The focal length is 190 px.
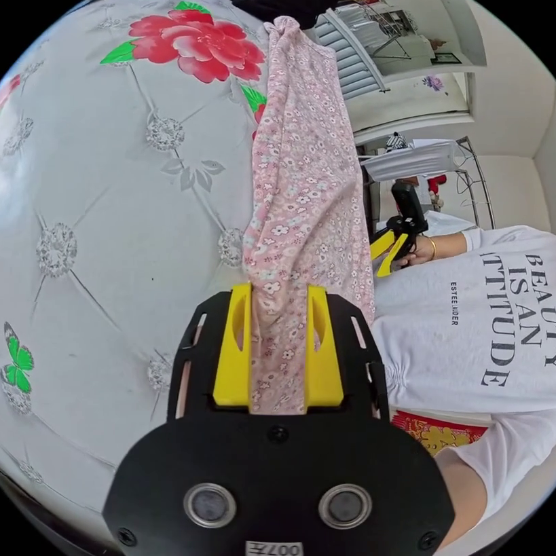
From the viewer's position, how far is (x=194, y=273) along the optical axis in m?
0.123

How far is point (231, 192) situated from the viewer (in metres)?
0.141

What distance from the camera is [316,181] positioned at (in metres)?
0.185

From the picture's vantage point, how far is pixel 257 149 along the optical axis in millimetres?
152

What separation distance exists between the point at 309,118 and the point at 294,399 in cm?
33.6

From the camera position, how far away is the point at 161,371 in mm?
103

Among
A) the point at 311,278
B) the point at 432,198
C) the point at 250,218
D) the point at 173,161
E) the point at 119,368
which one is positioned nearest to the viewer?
the point at 119,368

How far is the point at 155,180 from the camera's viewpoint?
10.1 cm

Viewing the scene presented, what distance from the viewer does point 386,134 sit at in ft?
7.463

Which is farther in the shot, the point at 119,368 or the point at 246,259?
the point at 246,259

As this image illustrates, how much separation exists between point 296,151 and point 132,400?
0.844 ft

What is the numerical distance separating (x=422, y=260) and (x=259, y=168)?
0.399m

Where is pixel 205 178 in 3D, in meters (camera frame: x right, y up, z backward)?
(-0.054, 0.074, -0.126)

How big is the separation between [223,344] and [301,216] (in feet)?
0.413

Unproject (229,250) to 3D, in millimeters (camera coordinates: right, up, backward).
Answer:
(-37, 21, -140)

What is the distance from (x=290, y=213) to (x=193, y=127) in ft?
0.357

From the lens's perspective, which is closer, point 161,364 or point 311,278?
point 161,364

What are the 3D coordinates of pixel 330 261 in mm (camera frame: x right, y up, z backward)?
(59, 19, -212)

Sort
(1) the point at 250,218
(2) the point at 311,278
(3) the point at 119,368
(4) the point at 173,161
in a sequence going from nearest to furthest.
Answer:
1. (3) the point at 119,368
2. (4) the point at 173,161
3. (1) the point at 250,218
4. (2) the point at 311,278

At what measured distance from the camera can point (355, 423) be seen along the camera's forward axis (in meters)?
0.045

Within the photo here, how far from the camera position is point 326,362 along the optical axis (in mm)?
72

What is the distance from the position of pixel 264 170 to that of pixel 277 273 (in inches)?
3.59

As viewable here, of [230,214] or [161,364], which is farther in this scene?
[230,214]
